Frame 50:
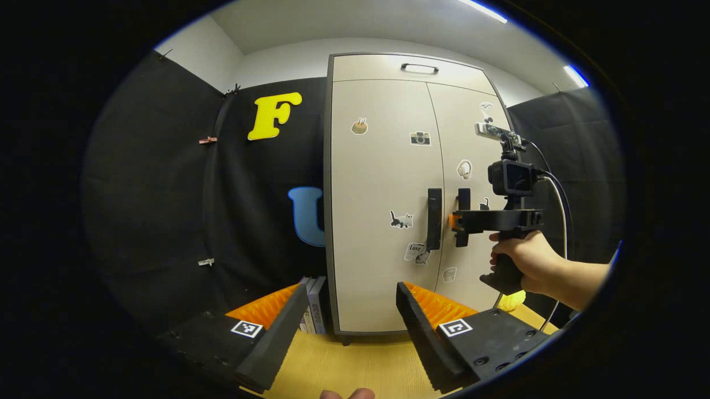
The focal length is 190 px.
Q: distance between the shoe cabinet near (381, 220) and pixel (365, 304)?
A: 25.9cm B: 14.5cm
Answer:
A
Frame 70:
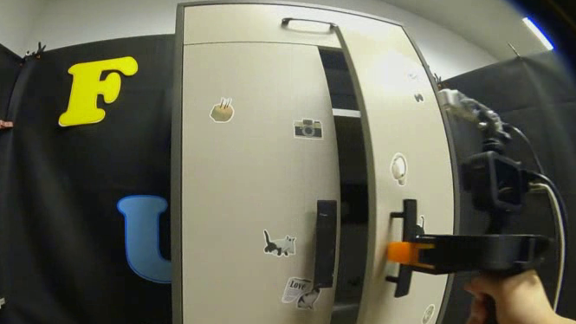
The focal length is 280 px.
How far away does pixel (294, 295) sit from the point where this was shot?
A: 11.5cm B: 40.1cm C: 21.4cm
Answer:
B
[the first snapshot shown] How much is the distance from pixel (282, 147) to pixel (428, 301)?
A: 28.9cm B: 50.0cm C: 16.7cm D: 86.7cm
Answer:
D
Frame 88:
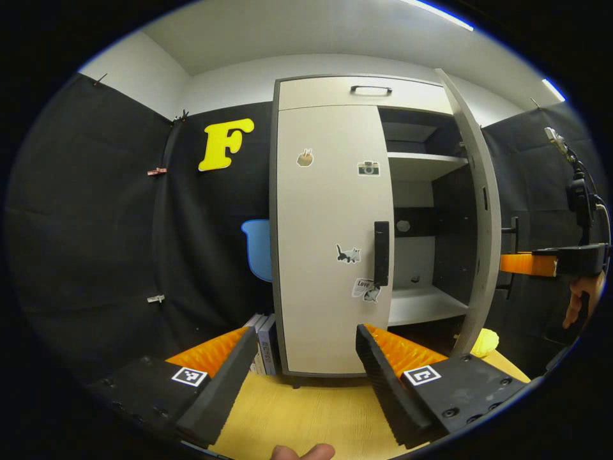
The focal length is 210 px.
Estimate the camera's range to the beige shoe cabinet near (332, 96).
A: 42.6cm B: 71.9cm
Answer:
A
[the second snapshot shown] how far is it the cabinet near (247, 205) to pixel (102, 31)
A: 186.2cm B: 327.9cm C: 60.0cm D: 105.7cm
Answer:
D
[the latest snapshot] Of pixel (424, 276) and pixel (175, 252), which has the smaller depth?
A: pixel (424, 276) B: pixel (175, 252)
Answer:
A
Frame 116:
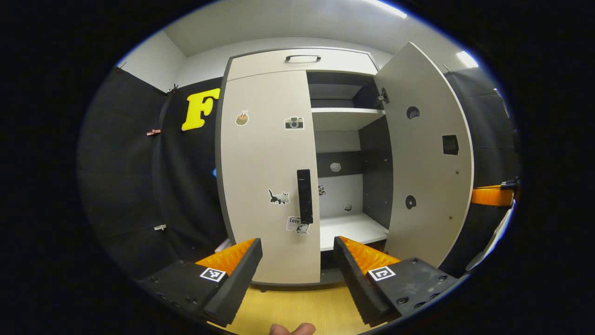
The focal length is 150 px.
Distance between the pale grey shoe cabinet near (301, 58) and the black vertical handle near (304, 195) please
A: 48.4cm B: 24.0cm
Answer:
A
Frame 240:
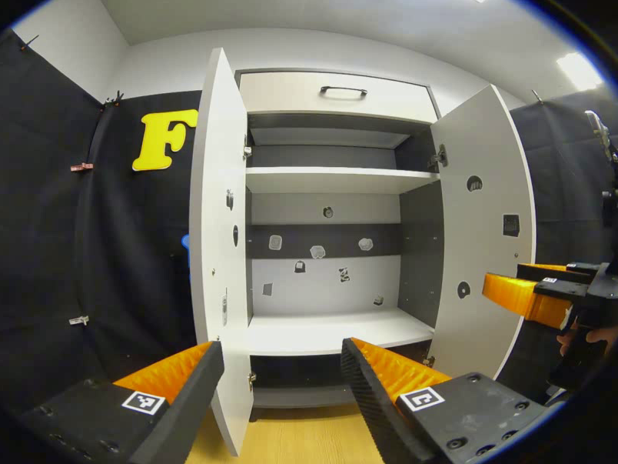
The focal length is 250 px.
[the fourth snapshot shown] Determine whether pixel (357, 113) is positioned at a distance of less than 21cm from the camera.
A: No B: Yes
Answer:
A
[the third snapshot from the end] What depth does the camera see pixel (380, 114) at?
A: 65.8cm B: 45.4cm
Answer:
B
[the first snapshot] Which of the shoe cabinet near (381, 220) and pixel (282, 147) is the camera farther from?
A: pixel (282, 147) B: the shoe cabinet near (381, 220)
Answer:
A
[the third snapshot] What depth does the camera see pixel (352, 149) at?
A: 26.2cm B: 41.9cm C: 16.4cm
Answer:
B
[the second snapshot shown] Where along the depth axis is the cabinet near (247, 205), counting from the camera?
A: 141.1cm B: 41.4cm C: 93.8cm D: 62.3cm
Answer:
B
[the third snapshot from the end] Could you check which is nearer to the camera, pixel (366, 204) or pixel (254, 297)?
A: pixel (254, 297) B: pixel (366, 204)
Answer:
B
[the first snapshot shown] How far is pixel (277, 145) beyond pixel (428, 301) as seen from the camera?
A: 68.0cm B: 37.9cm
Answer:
A
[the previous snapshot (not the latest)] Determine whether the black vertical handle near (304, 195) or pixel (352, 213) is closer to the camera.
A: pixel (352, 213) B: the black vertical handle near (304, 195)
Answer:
B
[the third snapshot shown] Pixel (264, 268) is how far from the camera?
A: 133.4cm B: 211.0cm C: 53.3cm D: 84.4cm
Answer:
D
